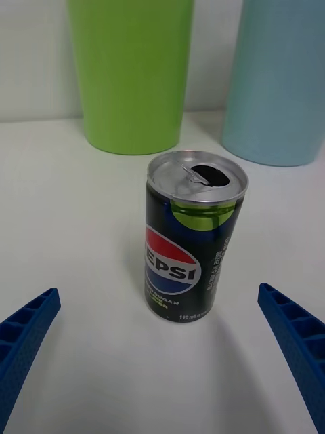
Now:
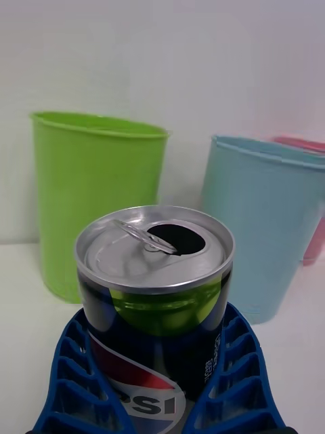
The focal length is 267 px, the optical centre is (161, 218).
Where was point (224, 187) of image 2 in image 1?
[263, 8]
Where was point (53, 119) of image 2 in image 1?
out of view
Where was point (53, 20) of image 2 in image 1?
out of view
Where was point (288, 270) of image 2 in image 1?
out of view
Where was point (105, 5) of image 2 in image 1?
out of view
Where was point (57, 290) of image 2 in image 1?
[101, 146]
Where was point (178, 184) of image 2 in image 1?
[210, 50]
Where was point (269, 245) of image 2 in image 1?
[310, 72]
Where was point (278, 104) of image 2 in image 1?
out of view
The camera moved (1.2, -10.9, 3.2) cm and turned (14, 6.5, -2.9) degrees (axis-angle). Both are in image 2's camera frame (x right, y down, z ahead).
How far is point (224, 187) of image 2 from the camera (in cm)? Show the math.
In image 1: (263, 8)
Lens distortion: small
With the camera's turn undone = (263, 8) rotated by (-14, -6.5, 2.9) degrees = (226, 107)
Disparity in y = 107 − 187 = -80 px
Pixels from centre = 107 − 218 = -111 px
Depth = (focal length × move down − pixels from centre × move ahead) ÷ disparity = (267 × (-10.9) − (-111) × 3.2) ÷ (-80) = (-2910.3 − (-355.2)) ÷ (-80) = -2555.1 ÷ (-80) = 31.9 cm
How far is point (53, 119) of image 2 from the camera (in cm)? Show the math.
In image 1: out of view, so can't triangulate
Estimated depth ≈ 35.0 cm
